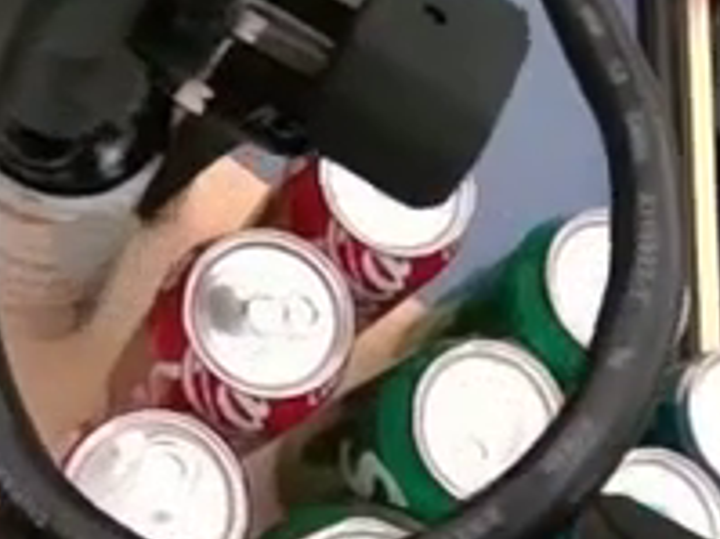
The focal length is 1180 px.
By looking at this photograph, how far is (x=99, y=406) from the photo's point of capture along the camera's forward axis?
0.448m

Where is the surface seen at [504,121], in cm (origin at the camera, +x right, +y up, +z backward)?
(7.1, 7.5, -62.1)

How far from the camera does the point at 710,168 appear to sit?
25.21 inches

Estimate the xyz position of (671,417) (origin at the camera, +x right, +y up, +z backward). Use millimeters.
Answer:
(99, -49, -390)

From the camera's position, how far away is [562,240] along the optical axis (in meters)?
0.403

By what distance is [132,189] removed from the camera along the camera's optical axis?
1.025 feet

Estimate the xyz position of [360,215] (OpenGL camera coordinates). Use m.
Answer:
(-0.001, 0.017, -0.384)

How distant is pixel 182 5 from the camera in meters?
0.221

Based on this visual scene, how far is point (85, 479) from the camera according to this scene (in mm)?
319

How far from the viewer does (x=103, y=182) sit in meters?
0.302

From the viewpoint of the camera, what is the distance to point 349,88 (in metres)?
0.258

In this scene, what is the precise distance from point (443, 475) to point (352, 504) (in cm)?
2.9

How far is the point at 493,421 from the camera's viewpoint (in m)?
0.370
